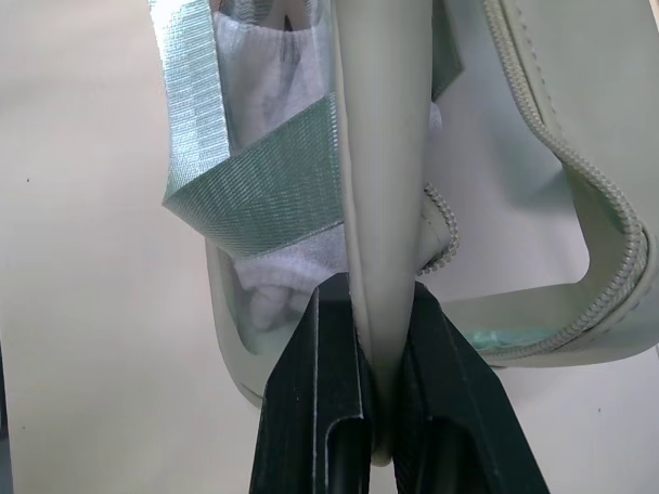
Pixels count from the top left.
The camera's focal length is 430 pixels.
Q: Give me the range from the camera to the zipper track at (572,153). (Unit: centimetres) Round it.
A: 9 centimetres
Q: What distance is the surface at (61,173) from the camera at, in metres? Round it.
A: 0.19 metres
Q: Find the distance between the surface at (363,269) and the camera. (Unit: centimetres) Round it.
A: 6 centimetres
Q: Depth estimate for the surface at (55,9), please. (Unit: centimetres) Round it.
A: 20 centimetres
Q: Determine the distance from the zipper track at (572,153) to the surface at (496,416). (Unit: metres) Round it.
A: 0.06 metres
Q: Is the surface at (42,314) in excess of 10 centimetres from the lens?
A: yes
